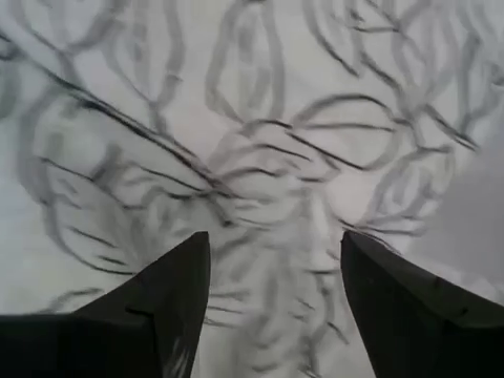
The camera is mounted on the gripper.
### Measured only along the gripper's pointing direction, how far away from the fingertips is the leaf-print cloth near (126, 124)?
0.024m

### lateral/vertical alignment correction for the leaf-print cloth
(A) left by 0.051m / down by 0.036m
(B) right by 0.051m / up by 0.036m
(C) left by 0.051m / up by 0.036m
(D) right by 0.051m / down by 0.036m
C

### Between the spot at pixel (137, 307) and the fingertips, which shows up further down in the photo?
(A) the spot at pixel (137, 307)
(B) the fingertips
A

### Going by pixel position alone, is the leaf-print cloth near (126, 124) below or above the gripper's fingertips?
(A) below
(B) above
B

